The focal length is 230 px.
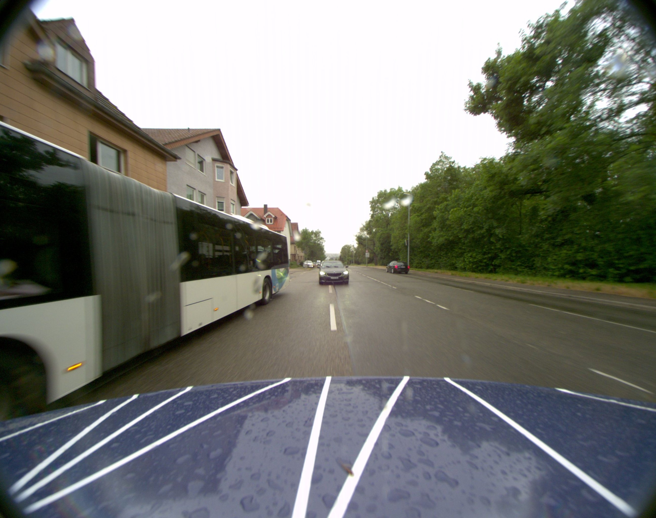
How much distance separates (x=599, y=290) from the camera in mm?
10415

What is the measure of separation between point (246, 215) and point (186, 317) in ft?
135

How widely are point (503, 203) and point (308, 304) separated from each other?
17.1 metres

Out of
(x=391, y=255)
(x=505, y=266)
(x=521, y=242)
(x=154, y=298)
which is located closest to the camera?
(x=154, y=298)

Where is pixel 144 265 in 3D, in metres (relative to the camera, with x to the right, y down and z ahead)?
(-2.67, 0.06, 3.33)

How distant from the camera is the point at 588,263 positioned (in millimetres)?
12925

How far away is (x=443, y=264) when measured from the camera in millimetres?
27728

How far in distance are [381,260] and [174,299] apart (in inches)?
2313

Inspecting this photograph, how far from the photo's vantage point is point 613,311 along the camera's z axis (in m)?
7.75

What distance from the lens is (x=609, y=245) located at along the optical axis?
1203cm

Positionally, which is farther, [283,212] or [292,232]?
[292,232]

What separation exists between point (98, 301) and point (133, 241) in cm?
88

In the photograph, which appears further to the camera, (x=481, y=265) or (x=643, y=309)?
(x=481, y=265)

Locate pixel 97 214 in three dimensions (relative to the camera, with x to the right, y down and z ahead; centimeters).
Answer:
(-271, -56, 270)

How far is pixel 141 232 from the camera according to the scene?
10.9 ft

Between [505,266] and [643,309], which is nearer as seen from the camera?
[643,309]

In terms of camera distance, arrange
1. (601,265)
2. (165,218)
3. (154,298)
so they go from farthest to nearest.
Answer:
(601,265)
(165,218)
(154,298)

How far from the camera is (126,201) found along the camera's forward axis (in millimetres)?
3097

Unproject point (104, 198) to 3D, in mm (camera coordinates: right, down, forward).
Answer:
(-2722, -760, 2789)

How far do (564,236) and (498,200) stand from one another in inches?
211

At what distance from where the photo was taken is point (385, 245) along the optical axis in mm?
52485

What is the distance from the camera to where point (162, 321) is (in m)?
3.61

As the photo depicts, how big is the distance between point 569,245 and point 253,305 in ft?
61.9
